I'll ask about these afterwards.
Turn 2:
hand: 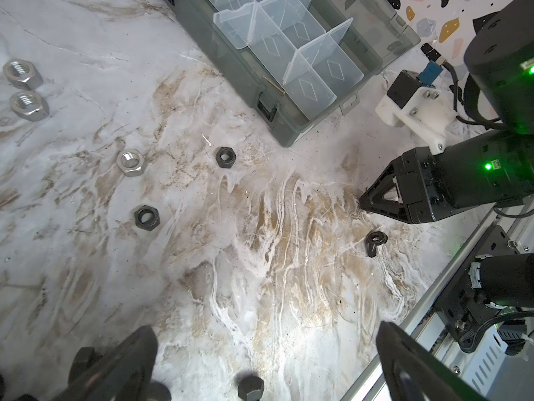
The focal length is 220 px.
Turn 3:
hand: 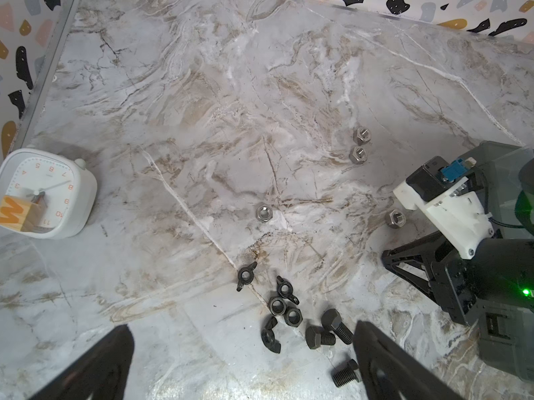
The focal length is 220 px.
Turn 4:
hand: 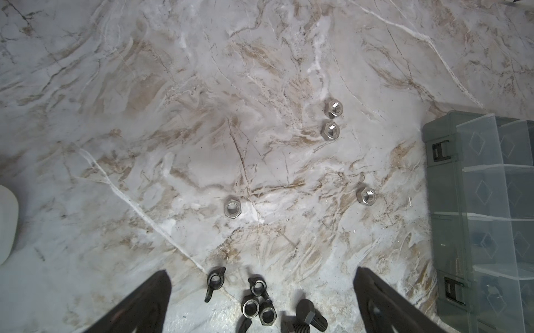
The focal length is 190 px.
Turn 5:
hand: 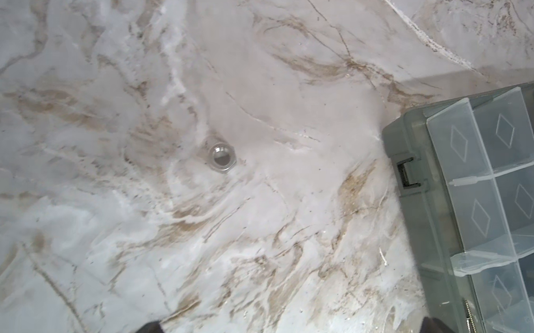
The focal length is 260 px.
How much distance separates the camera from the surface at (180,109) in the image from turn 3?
343 mm
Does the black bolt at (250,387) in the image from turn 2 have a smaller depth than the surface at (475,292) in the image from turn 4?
yep
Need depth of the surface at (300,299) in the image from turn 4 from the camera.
252 mm
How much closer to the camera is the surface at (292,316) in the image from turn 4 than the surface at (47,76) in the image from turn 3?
76 mm
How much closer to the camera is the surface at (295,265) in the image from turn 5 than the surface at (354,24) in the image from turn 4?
81 mm
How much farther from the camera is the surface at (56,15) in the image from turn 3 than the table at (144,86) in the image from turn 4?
143 mm
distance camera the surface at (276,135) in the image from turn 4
273 mm
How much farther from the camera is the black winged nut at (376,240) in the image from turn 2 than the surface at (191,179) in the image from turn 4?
46 mm
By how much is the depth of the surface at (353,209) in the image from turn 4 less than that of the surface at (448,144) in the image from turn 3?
143 mm
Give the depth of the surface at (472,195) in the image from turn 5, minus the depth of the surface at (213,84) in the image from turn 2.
-60 mm
